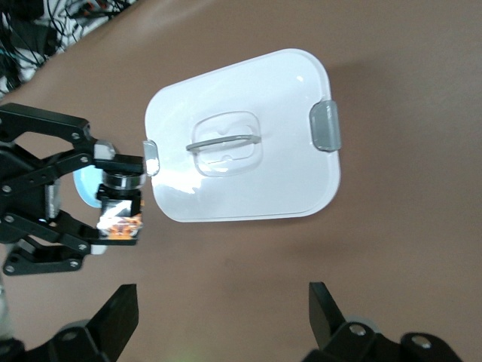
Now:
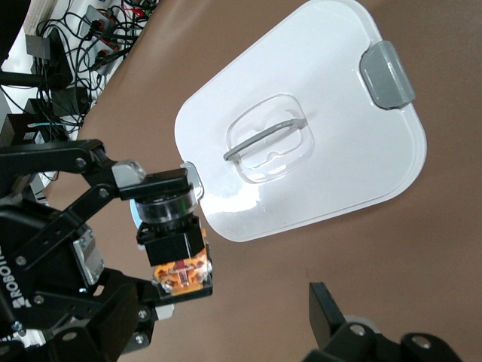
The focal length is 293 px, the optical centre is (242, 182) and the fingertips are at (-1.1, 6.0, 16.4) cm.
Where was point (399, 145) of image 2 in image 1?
[320, 178]
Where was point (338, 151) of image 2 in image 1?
[277, 169]
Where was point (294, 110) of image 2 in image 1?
[254, 127]
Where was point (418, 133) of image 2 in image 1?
[336, 173]
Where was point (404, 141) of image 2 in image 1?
[324, 176]
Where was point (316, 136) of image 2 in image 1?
[265, 153]
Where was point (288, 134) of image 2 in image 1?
[244, 145]
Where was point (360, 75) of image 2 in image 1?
[309, 119]
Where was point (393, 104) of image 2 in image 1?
[325, 148]
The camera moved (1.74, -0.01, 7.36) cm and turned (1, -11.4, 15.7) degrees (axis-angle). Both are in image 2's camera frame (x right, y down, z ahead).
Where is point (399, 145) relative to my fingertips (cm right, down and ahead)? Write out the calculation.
In image 1: (320, 178)
Lens distortion: small, but there's too little parallax to triangulate reliably
Estimated depth ~ 29.5 cm
Right of the camera ~ 16.0 cm
Down from the camera ~ -3.7 cm
From the fingertips = (right, down, depth) - fingertips = (16.0, -3.7, 29.5) - (-1.1, 6.0, 16.4) = (17.1, -9.7, 13.1) cm
Between the fingers? no
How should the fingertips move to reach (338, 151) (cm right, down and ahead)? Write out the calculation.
In image 1: (277, 169)
Lens distortion: small
Corrected for the turn = (277, 169) rotated by (-1, 11.4, -15.7) degrees = (333, 156)
Disparity in x = 333 - 338 = -5 px, too small to triangulate
Estimated depth ~ 33.3 cm
Right of the camera = (x - centre x) * depth / focal length = (338 - 242) * 33.3 / 293 = 10.9 cm
Down from the camera = (y - centre y) * depth / focal length = (151 - 182) * 33.3 / 293 = -3.5 cm
From the fingertips = (right, down, depth) - fingertips = (10.9, -3.5, 33.3) - (-1.1, 6.0, 16.4) = (12.0, -9.5, 16.9) cm
Between the fingers? no
